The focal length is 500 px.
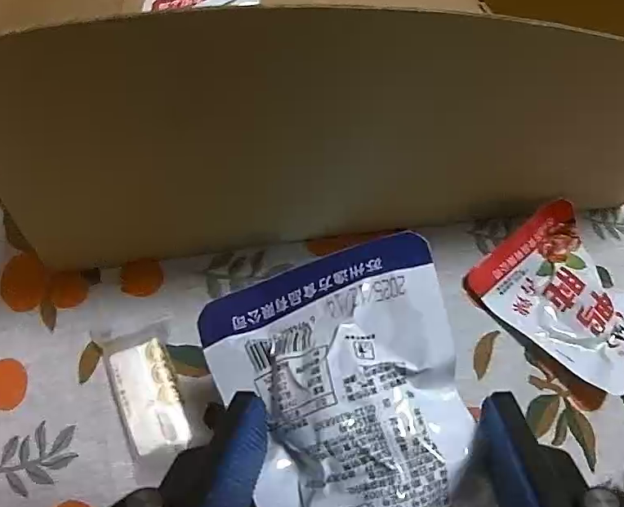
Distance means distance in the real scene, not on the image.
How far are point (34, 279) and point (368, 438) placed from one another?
163 millimetres

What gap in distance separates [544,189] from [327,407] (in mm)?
164

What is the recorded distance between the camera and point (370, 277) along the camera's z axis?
0.13 m

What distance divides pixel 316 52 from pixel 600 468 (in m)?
0.21

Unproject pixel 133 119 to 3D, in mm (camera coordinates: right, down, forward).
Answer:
(-49, -36, 127)

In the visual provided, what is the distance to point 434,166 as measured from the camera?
0.18 meters

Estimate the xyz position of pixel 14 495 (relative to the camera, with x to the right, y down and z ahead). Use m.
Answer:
(-0.117, 0.089, 0.151)

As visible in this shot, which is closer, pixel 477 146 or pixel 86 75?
pixel 86 75

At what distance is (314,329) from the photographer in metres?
0.12

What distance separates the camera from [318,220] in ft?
0.67

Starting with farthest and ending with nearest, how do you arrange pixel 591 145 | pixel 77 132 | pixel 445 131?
pixel 591 145 → pixel 445 131 → pixel 77 132

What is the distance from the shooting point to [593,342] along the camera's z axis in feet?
0.67

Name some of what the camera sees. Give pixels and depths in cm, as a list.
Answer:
- cardboard box [300,126]: 14.6 cm

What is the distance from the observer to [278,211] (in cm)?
19.0

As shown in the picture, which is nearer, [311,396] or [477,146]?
[311,396]

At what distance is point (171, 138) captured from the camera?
0.14 metres

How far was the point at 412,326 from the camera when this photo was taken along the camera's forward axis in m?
0.12

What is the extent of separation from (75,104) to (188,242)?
0.291 feet
